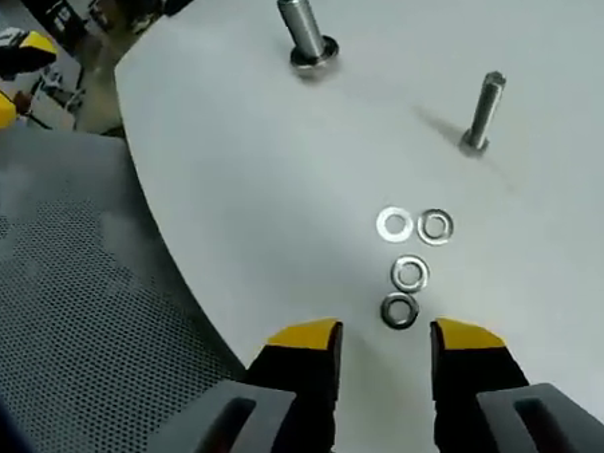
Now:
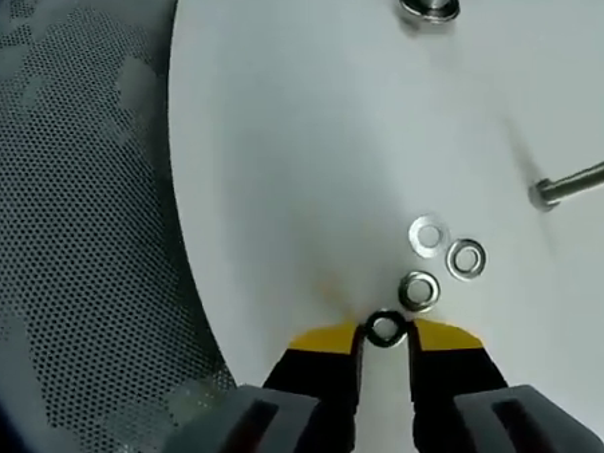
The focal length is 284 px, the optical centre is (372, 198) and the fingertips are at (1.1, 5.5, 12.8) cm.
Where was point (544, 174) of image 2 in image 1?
[464, 128]
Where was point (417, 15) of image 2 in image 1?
[309, 68]
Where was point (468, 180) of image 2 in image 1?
[403, 166]
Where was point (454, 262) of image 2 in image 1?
[426, 234]
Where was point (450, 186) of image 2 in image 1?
[391, 178]
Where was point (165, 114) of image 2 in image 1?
[157, 238]
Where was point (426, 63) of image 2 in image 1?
[331, 99]
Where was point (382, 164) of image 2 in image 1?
[330, 189]
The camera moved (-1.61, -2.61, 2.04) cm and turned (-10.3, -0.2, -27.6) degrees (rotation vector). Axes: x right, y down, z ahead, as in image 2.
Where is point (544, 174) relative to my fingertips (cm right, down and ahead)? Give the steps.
Match in image 1: (464, 128)
Lens distortion: large, but it mostly cancels out here
Without the rotation = (464, 128) rotated by (10.3, 0.2, 27.6) degrees = (505, 128)
Disparity in y = 128 - 174 = -46 px
Pixels from centre = 128 - 198 = -70 px
Depth = (focal length × move down - pixels from centre × move ahead) / disparity = (284 × (-2.61) - (-70) × 2.04) / (-46) = (-741.24 - (-142.8)) / (-46) = -598.44 / (-46) = 13.0 cm
Right of the camera ≈ 9.1 cm
Down from the camera ≈ -1.3 cm
From the fingertips = (right, down, depth) - fingertips = (9.1, -1.3, 13.0) - (1.1, 5.5, 12.8) = (8.0, -6.8, 0.2) cm
Between the fingers? no
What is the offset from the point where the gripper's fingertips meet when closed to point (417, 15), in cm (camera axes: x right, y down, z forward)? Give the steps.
Match in image 1: (309, 68)
Lens distortion: too large to triangulate
Depth by eye ≈ 13.4 cm
Right of the camera ≈ 2.5 cm
Down from the camera ≈ -10.3 cm
From the fingertips = (right, down, depth) - fingertips = (2.5, -10.3, 13.4) - (1.1, 5.5, 12.8) = (1.4, -15.8, 0.6) cm
Between the fingers? no
